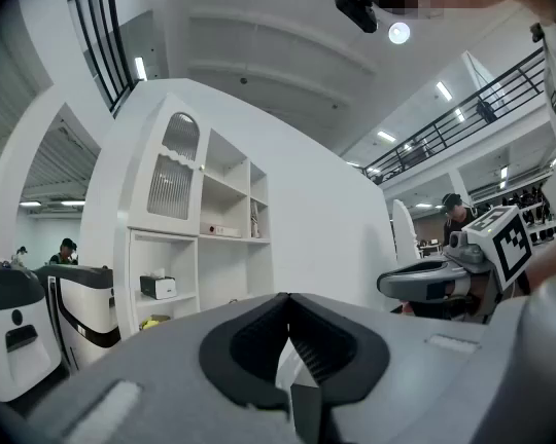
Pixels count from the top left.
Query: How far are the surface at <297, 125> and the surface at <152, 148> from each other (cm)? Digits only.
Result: 522.9
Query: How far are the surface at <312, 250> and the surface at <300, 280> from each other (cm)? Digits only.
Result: 31.8
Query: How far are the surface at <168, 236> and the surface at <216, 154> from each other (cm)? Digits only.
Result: 73.9
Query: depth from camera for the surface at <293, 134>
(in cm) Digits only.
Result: 195.6
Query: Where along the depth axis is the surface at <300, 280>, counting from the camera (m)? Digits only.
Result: 1.346
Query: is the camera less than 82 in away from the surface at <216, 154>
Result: yes
